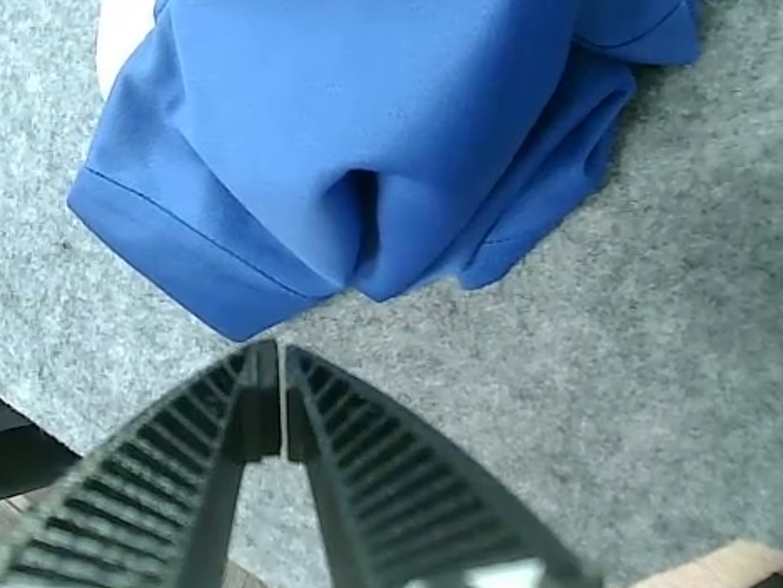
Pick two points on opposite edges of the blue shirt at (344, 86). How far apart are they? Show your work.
Actual size ≈ 15.7 cm
Edges: (101, 86), (635, 86)
Apparent size = 635 - 101 = 534 px
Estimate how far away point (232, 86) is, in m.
0.180
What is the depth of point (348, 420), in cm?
11.1
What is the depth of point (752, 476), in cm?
20.3
